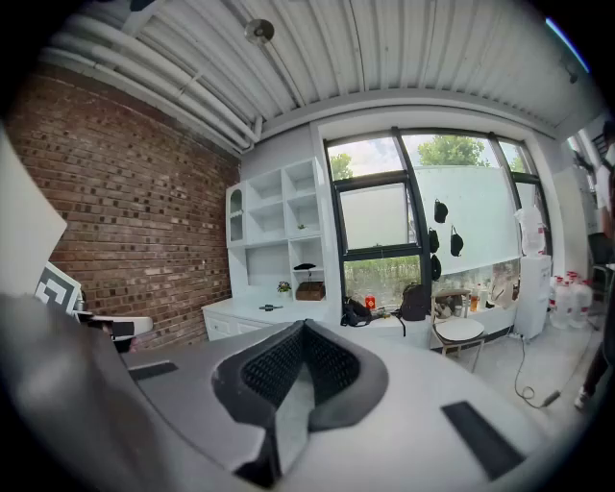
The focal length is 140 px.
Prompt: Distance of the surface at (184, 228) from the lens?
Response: 1.047 metres, roughly.

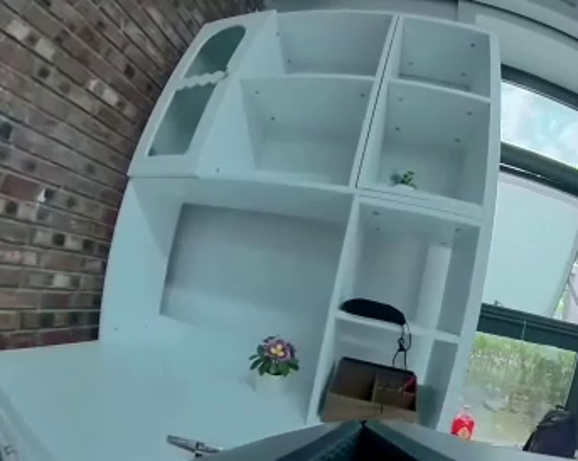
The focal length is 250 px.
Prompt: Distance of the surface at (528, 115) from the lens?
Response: 1.048 metres, roughly.

